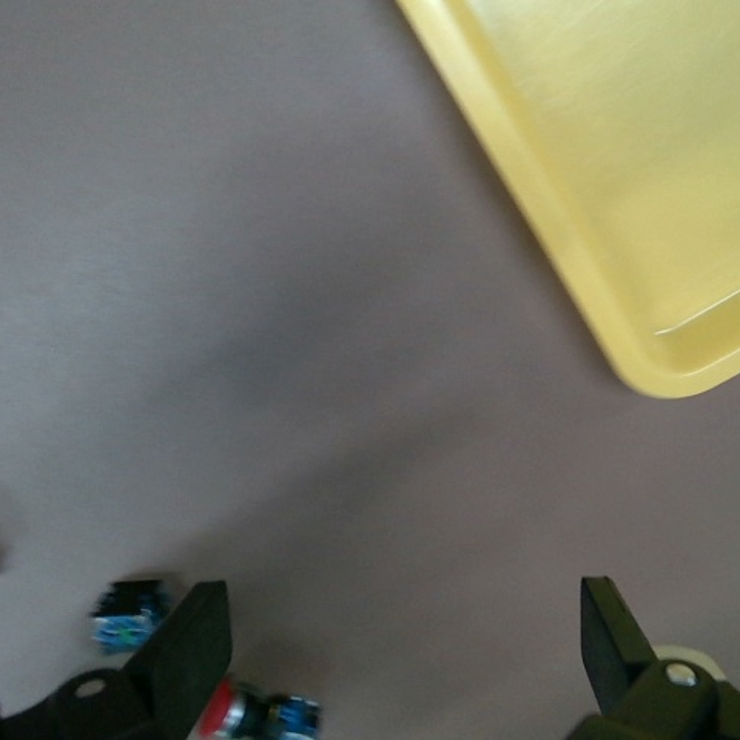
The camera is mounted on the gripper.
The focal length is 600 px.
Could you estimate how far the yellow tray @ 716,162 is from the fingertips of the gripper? 23.9cm
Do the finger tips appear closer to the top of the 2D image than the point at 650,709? yes
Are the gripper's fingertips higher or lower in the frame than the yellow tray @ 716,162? lower
